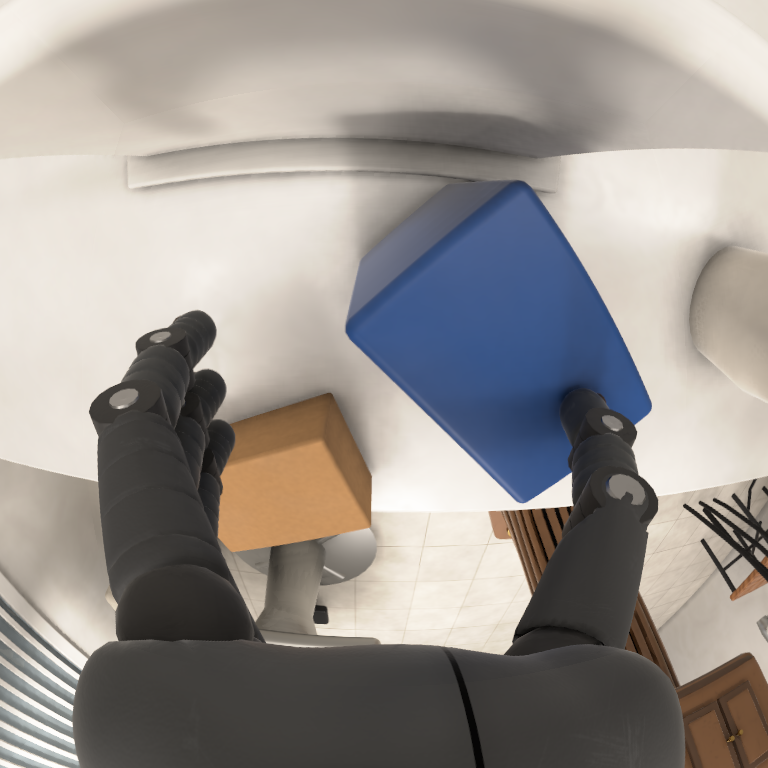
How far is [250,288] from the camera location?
24.5cm

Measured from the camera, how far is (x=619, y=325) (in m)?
0.261

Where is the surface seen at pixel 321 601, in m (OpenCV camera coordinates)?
(-0.361, 1.255, 1.959)

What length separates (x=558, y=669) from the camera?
0.033 m

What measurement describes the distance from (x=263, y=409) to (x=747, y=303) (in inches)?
14.90

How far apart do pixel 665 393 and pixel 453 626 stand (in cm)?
245.9

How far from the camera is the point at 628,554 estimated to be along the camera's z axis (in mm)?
65

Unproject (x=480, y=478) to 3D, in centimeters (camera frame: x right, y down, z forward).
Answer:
(8.6, 8.5, 33.0)

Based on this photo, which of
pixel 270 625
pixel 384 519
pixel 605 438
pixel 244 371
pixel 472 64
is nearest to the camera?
pixel 472 64

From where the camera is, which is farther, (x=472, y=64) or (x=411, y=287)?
(x=411, y=287)

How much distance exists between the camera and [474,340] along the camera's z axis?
0.417 feet

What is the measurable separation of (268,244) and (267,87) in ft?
0.506

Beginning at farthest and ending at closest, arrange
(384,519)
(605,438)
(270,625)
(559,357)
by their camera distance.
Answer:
(384,519), (270,625), (559,357), (605,438)

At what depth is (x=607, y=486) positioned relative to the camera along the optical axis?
0.084 metres

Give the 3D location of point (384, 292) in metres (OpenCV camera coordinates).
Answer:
(0.000, -0.029, 0.121)

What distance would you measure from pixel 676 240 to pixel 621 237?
0.057 meters

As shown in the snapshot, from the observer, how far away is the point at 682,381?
0.287m

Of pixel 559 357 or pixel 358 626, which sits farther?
pixel 358 626

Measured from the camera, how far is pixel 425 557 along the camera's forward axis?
1750mm

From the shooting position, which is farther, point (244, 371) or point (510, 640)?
point (510, 640)

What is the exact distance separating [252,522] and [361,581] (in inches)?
72.27

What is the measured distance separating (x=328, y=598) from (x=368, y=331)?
87.31 inches

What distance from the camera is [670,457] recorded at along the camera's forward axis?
0.332m
